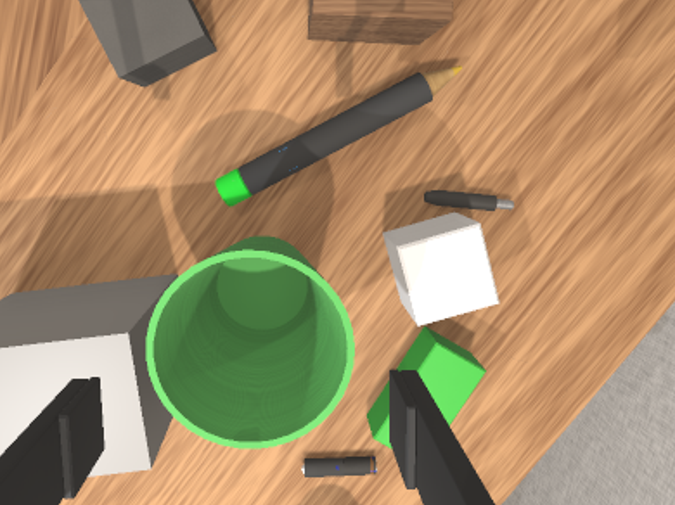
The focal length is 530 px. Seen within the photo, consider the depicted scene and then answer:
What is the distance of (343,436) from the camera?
13.20 inches

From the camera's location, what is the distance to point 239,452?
1.086ft

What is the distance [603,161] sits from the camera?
31.4 centimetres

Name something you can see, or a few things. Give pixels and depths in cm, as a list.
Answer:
- battery (340,466): 32.9 cm
- plug (466,201): 30.2 cm
- block (23,369): 20.9 cm
- cup (250,346): 29.1 cm
- cube (442,267): 27.2 cm
- marker (333,135): 27.8 cm

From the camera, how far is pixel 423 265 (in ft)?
0.89

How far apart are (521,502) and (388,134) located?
84.9cm

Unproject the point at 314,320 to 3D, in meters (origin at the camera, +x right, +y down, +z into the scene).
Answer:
(-0.013, 0.036, 0.280)

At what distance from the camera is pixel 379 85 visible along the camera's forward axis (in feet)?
0.96

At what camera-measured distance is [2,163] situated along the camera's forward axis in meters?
0.28

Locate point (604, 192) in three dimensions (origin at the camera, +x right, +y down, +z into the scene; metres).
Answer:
(0.155, -0.036, 0.318)

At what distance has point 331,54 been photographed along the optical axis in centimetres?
28.6

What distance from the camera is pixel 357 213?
0.31m
